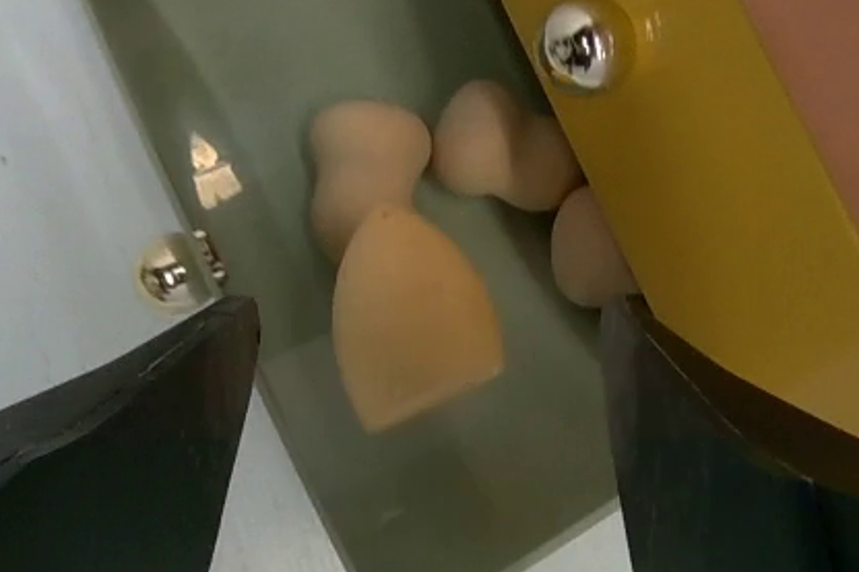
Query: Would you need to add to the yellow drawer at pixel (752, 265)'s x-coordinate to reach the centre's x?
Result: no
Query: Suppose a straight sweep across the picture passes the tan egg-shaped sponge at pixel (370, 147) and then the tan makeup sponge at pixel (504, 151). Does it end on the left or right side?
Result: right
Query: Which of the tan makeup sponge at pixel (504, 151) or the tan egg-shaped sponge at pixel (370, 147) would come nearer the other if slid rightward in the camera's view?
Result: the tan egg-shaped sponge
